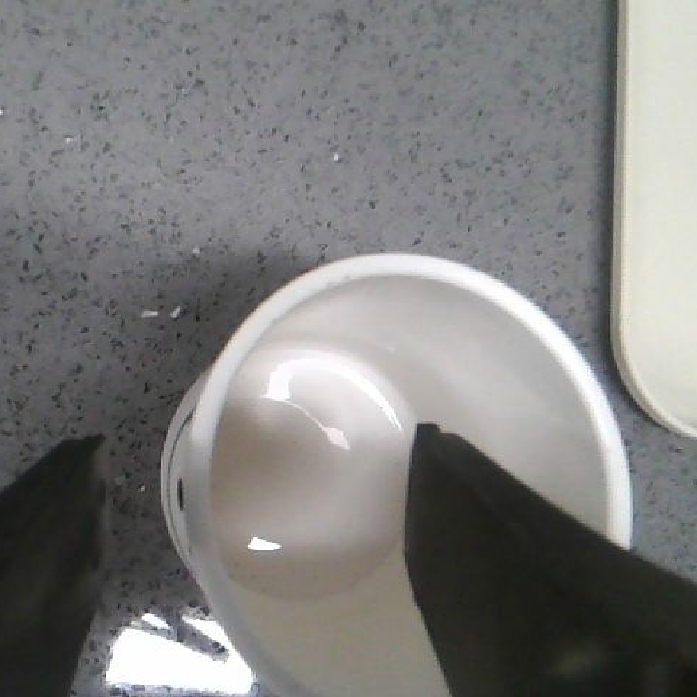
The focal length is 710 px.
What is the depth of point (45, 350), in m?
0.207
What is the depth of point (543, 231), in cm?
25.7
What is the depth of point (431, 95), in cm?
25.8
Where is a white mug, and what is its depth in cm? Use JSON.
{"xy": [286, 450], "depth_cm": 21.8}
